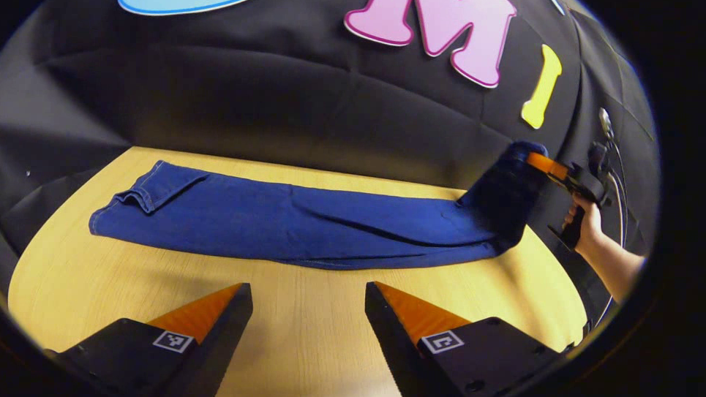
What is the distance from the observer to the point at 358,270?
0.327 metres

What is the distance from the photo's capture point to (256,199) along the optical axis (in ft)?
1.208

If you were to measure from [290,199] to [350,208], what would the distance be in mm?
106

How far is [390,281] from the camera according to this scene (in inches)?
12.87

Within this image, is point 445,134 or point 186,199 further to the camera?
point 445,134

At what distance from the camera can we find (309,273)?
298mm

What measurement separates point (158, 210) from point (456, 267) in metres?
0.521

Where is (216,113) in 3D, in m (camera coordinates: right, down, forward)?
(-0.232, -0.167, 0.330)

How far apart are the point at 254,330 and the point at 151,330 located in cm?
18.4

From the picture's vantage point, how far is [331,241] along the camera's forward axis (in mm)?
348

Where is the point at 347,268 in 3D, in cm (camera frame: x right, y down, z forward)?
(-0.4, 11.3, 32.0)

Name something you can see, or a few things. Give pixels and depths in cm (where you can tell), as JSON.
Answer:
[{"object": "cuffs", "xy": [140, 199], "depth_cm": 25.0}, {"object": "waist", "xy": [505, 188]}, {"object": "black cloth wall", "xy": [297, 97], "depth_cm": 34.0}, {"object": "wooden table", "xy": [297, 360]}]

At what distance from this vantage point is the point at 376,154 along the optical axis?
48.2 centimetres

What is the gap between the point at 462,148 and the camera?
501mm

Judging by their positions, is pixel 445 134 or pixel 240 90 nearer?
pixel 240 90

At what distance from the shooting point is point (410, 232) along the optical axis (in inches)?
16.33

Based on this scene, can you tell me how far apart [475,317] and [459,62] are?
500 mm

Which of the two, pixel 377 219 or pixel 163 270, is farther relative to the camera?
pixel 377 219
